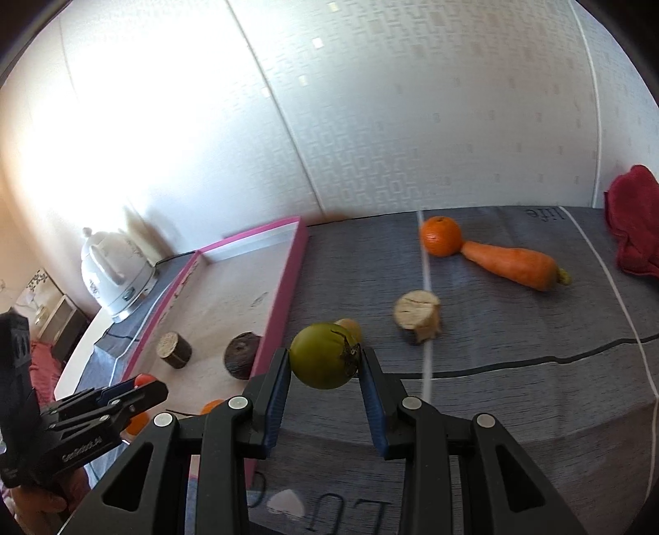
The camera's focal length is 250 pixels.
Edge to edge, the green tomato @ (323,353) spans 1.2 inches.
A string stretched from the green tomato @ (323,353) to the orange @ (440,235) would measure 6.2 inches.
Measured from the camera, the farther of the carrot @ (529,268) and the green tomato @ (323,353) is the carrot.
